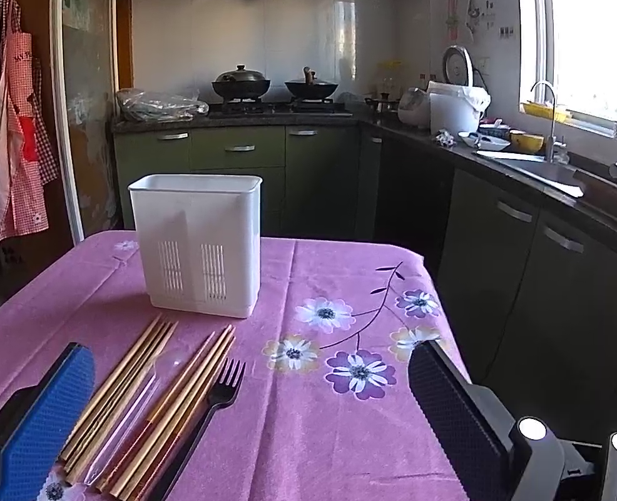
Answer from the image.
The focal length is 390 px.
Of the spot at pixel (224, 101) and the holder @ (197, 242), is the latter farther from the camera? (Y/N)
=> N
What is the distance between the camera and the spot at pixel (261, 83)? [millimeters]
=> around 1916 mm
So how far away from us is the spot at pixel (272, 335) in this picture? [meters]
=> around 0.422 m
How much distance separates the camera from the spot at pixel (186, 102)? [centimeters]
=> around 183.2 cm
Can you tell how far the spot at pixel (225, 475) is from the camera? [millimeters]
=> around 256 mm
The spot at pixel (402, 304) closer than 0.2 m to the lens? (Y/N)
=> N
